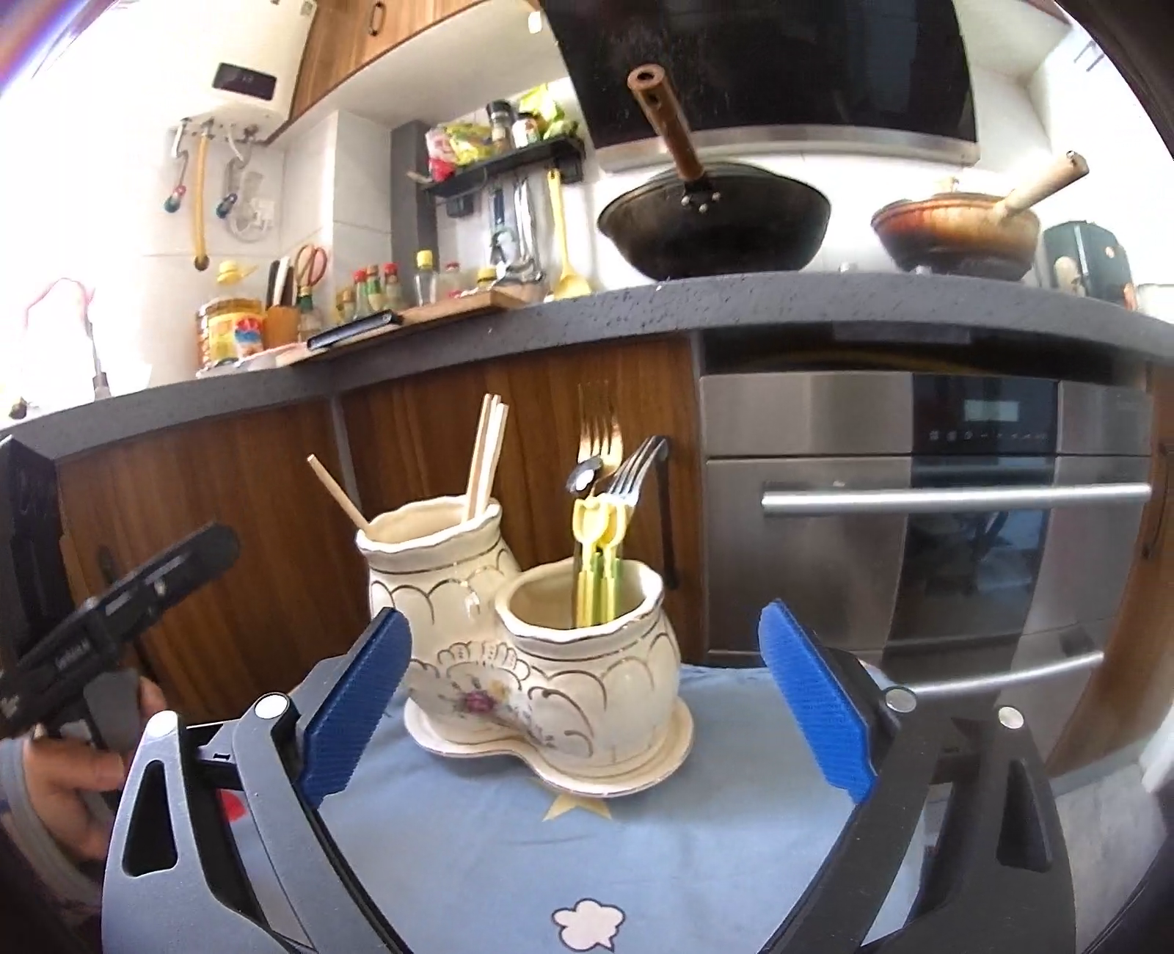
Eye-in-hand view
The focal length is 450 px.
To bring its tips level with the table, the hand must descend 151 millimeters.
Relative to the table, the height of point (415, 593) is 123 millimeters.
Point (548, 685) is 89 millimeters above the table.
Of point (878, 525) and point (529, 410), point (878, 525) is lower.
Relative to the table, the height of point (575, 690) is 88 millimeters.
